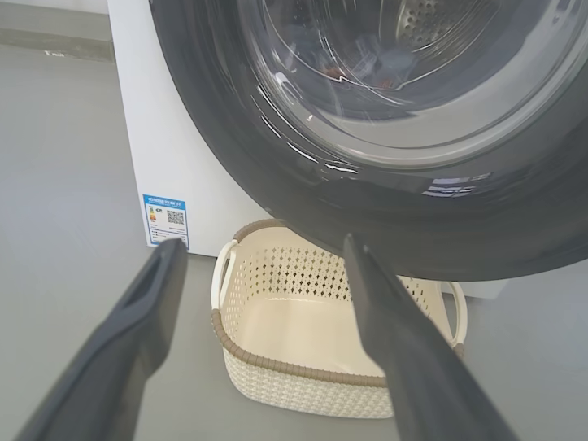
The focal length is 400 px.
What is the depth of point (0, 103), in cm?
94.2
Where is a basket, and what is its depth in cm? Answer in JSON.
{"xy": [271, 305], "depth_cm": 59.5}
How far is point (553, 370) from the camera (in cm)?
53.7
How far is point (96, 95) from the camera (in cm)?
101.1
